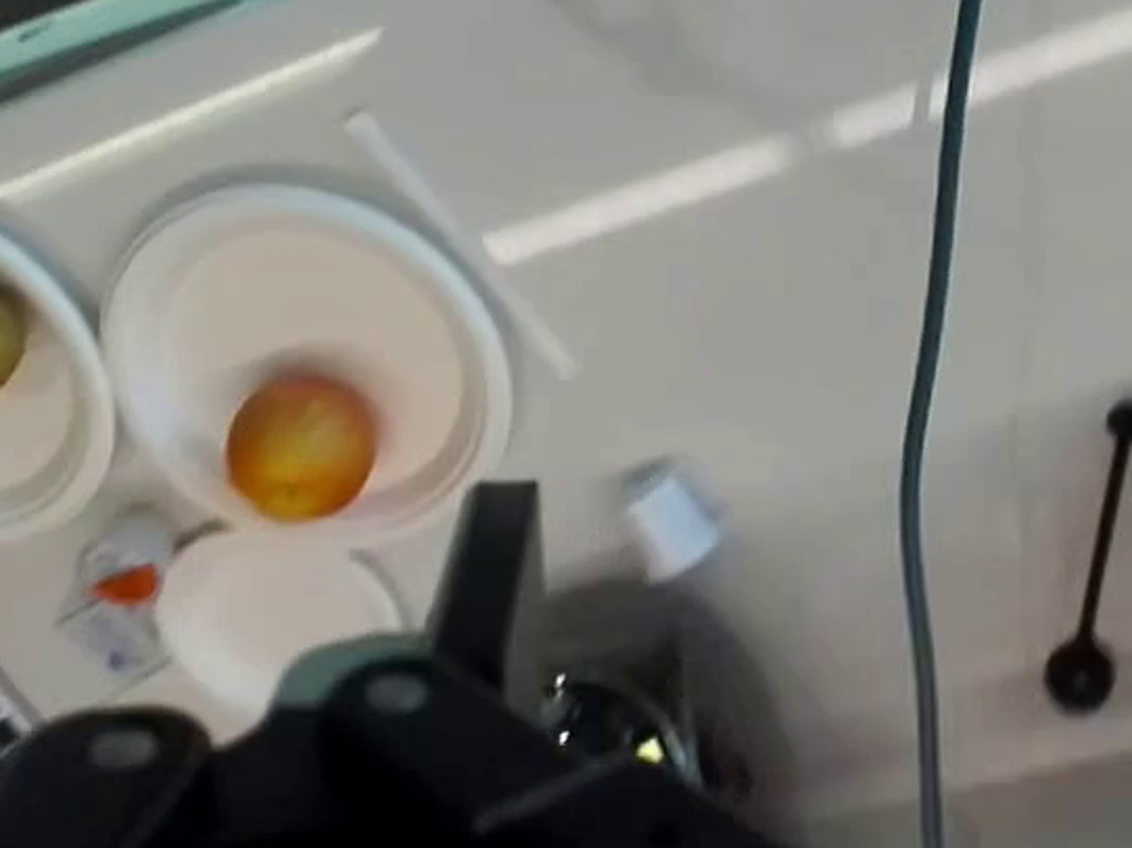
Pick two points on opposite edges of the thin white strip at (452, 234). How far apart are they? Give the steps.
True size ~ 17.8 cm
Endpoints: (351, 113), (571, 376)
Size in the image = sqrt((571 - 351)**2 + (376 - 113)**2) = 343 px
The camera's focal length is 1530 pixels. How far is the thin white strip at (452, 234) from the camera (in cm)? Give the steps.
Depth = focal length * true size / size in the image = 1530 * 17.8 / 343 = 79.4 cm
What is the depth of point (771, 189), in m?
0.758
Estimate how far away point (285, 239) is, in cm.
79.9
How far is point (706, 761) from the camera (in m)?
0.809
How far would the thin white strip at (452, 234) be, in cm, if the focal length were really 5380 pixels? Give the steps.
Depth = focal length * true size / size in the image = 5380 * 17.8 / 343 = 279.2 cm
